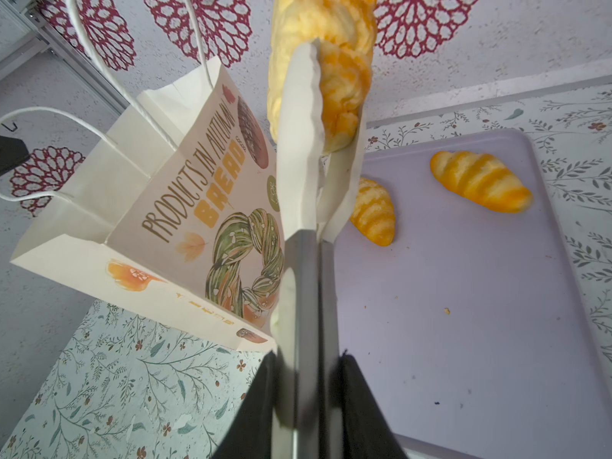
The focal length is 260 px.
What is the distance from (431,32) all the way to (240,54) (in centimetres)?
35.0

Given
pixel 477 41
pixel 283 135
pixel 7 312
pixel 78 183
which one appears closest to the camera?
pixel 283 135

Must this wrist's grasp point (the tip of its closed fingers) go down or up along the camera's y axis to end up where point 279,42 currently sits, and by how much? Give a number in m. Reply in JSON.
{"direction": "up", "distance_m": 0.125}

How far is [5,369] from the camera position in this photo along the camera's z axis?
0.545 m

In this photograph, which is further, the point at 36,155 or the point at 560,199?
the point at 36,155

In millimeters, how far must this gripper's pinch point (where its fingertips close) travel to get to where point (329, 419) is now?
31

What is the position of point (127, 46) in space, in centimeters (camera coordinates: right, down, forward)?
(-39.4, -37.9, 56.4)

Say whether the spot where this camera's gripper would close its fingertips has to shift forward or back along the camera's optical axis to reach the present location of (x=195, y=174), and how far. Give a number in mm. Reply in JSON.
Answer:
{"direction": "forward", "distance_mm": 93}

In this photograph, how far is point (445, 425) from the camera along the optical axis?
9.70 inches

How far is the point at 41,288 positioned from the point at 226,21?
2.190 ft

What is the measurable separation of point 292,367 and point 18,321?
0.790 metres

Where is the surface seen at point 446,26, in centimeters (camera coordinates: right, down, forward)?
(21.7, -29.3, 38.5)

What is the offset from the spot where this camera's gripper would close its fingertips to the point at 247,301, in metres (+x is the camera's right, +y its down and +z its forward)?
(-0.056, 0.015, 0.150)

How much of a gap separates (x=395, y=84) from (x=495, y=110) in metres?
0.173

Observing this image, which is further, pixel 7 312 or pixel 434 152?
pixel 7 312

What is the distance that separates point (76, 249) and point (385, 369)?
304 millimetres

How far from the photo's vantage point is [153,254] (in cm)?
16.9

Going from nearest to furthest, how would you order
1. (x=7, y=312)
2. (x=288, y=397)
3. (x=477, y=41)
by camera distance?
(x=288, y=397)
(x=477, y=41)
(x=7, y=312)

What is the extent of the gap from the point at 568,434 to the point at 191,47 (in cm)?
75.1

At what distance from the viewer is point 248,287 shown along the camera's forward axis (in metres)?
0.247

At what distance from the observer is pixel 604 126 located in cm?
32.0

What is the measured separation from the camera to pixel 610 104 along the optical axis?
0.330m

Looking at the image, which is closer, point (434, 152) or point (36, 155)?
point (434, 152)

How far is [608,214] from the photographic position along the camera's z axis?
10.75 inches

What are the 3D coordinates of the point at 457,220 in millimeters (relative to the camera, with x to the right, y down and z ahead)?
(200, -11, 336)

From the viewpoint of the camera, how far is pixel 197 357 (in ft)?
1.342

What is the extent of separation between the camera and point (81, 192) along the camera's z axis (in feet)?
0.786
